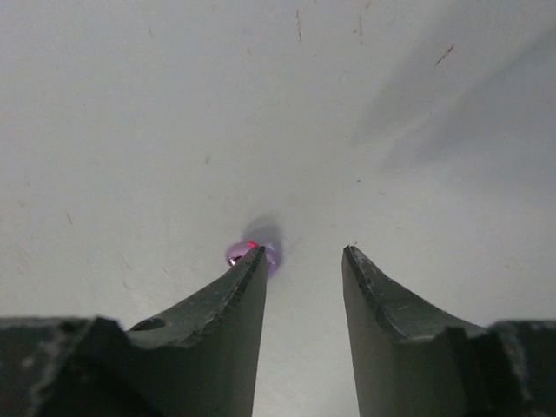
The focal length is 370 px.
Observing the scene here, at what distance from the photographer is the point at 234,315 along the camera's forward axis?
0.08 meters

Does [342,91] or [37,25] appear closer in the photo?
[342,91]

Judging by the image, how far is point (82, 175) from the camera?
234 millimetres

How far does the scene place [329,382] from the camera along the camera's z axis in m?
0.21

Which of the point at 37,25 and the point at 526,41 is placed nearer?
the point at 526,41

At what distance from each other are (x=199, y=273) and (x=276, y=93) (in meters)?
0.11

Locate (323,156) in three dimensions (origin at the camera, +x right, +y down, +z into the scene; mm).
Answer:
(23, -26, 184)

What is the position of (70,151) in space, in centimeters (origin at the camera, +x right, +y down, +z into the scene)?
(-12.4, -3.4, 23.2)

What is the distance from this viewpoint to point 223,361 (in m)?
0.07

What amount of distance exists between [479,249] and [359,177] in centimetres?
6.6

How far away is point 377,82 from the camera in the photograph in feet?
0.55

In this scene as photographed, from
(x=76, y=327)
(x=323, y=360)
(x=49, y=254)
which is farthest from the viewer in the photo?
(x=49, y=254)

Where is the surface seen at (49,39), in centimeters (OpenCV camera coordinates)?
(-12.8, -9.5, 21.8)

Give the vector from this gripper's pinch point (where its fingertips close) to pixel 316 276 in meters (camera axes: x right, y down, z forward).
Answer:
(0.010, 0.019, 0.051)

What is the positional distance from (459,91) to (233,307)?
0.448 feet

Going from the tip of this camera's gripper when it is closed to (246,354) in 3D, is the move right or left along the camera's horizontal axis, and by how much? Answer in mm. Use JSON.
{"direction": "left", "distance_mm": 19}

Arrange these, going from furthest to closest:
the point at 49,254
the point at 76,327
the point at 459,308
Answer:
the point at 49,254 → the point at 459,308 → the point at 76,327

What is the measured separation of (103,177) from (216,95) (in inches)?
3.51

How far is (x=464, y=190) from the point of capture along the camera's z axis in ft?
0.55

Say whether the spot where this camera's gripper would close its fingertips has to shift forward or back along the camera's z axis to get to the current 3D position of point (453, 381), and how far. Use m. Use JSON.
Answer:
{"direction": "back", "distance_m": 0.103}

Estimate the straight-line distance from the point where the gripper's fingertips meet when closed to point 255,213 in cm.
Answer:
6.0

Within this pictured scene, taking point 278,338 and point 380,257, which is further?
point 278,338

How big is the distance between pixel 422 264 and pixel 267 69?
12.3 centimetres

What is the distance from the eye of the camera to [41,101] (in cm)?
23.0

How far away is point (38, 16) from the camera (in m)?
0.22

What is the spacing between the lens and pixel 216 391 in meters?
0.07

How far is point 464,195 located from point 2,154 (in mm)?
277
